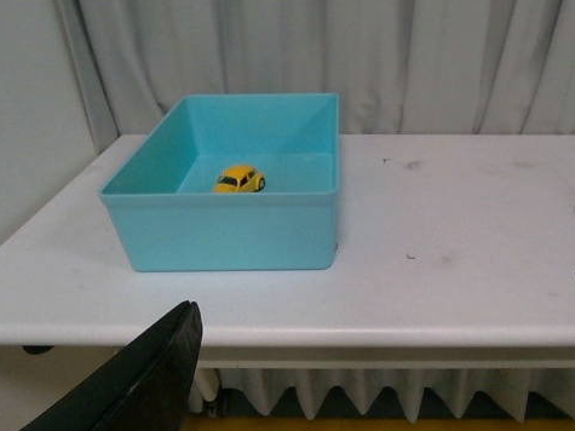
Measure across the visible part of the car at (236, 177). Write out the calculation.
True size ≈ 6.2 cm
Opposite edges: (218, 177), (264, 177)
Size in the image = 264 - 218 = 46 px
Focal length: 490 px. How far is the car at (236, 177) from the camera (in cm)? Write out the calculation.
Depth = focal length · true size / size in the image = 490 · 6.2 / 46 = 66.0 cm
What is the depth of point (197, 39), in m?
0.692
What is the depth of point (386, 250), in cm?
55.7
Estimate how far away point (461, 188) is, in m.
0.701
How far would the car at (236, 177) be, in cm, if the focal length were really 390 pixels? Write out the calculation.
Depth = focal length · true size / size in the image = 390 · 6.2 / 46 = 52.6 cm
